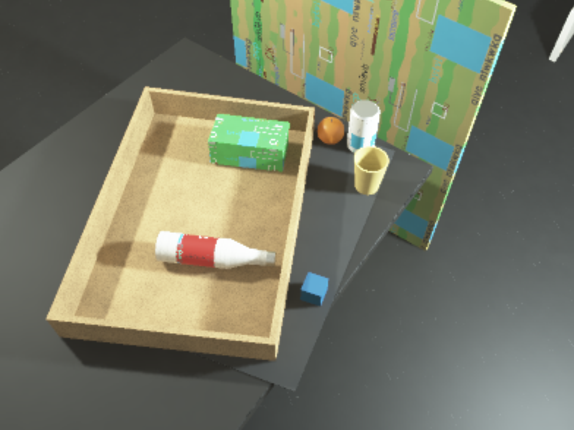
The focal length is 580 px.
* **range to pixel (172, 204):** 130 cm.
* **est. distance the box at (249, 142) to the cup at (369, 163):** 27 cm.
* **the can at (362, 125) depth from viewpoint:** 131 cm.
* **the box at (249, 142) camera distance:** 131 cm.
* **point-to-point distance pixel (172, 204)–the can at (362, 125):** 46 cm.
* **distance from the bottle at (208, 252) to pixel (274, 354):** 24 cm.
